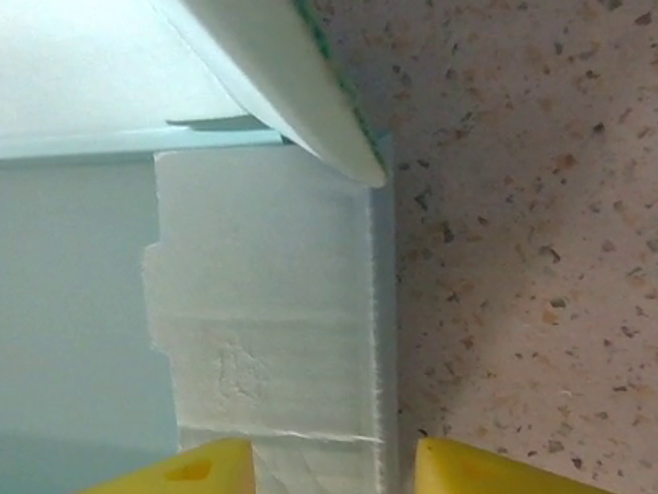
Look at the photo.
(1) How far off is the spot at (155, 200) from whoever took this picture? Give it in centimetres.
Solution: about 15.4 centimetres
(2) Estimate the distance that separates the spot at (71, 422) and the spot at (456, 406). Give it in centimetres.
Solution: about 10.3 centimetres
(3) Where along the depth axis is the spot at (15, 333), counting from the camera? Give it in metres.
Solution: about 0.172 metres
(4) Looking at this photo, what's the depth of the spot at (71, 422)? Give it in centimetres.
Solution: about 17.0 centimetres
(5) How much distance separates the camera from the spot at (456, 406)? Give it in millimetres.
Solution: about 143 millimetres
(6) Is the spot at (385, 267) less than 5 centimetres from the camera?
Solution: no
